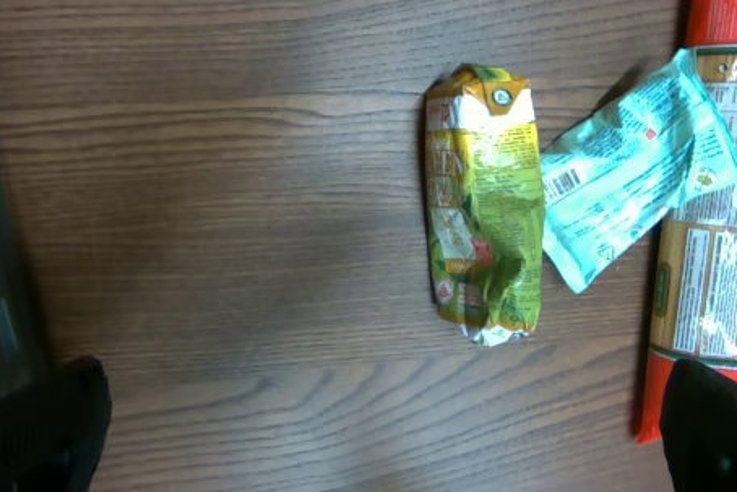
Looking at the image, is the teal packet situated on the gripper's left or right?
(A) right
(B) left
=> A
What advance is still needed to bring the fingertips level with the teal packet?
(A) 108 mm
(B) 58 mm
(C) 202 mm
(D) 31 mm
=> C
